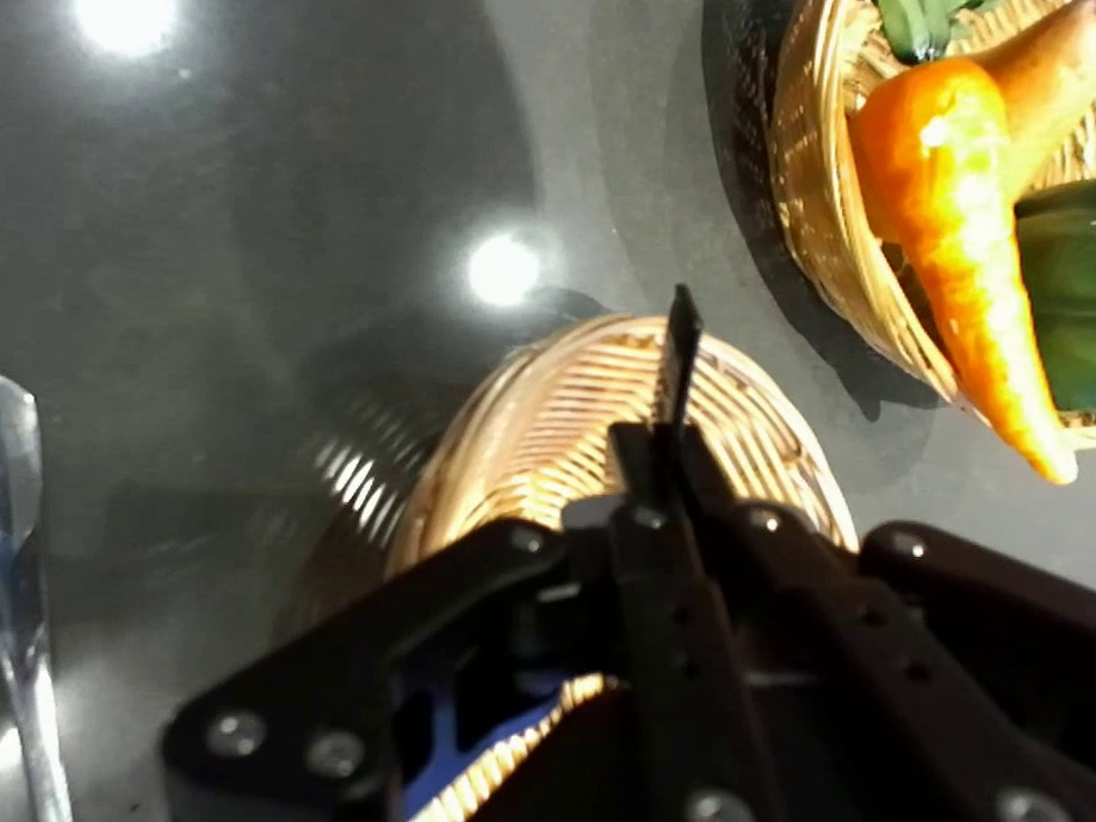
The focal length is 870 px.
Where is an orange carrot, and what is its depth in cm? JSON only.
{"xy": [928, 125], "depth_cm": 26.4}
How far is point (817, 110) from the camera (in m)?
0.272
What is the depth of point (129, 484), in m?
0.204
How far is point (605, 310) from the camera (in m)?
0.287
